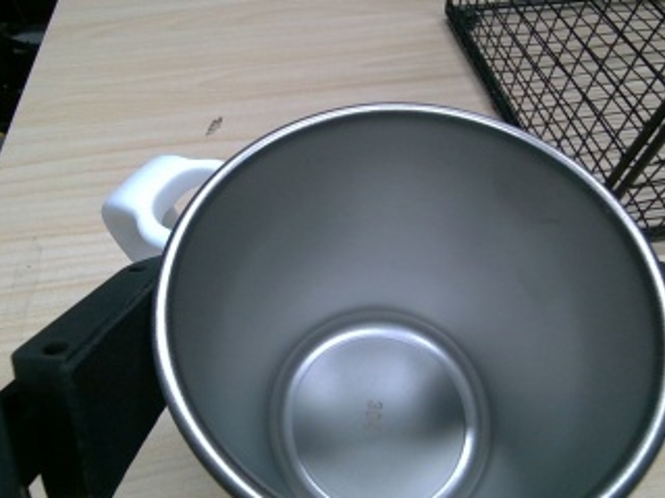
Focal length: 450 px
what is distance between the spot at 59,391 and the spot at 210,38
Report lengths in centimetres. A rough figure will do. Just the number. 29
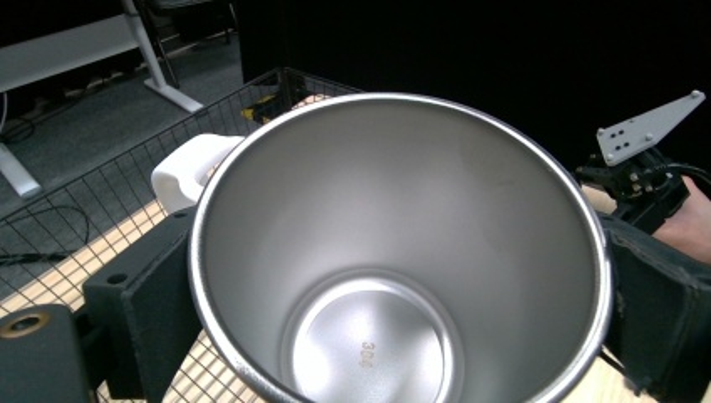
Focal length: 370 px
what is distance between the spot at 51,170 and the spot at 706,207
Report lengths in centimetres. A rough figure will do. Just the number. 197
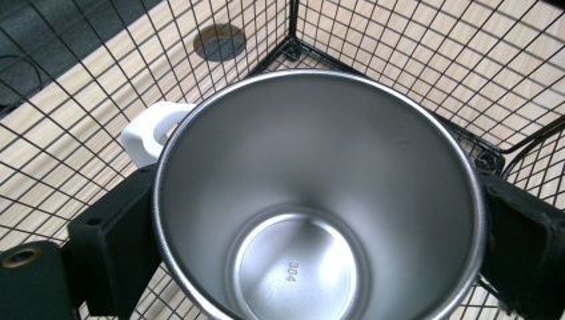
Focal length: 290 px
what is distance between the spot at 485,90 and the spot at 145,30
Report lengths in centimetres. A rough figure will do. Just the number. 32
